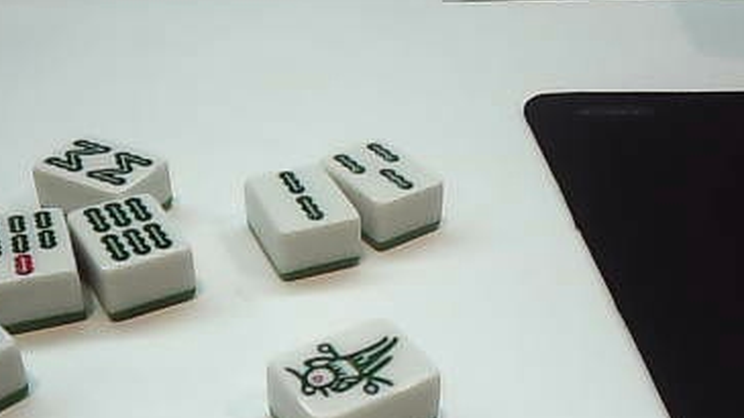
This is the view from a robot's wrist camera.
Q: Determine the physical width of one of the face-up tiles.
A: I'd say 3.5 centimetres.
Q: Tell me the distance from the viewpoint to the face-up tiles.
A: Estimated at 32.0 centimetres.
